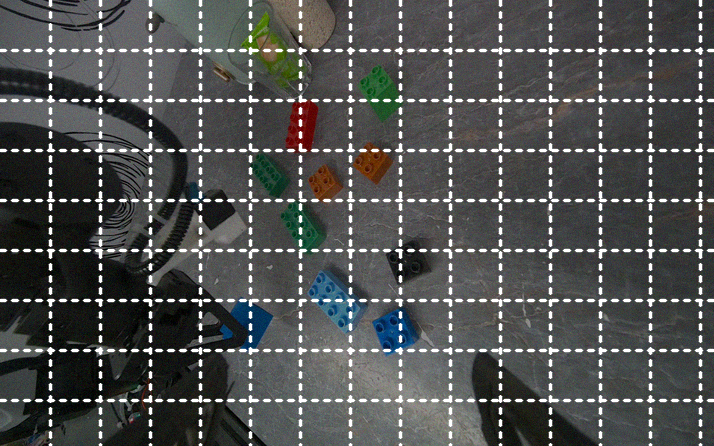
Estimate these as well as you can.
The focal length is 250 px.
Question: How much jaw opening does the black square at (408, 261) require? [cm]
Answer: about 3.5 centimeters

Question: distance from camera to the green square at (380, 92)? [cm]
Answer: about 26.9 centimeters

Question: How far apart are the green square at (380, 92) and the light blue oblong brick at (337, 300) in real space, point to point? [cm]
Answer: about 21.3 centimeters

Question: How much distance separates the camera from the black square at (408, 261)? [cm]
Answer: about 24.2 centimeters

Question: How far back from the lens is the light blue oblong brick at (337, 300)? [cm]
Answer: about 27.0 centimeters

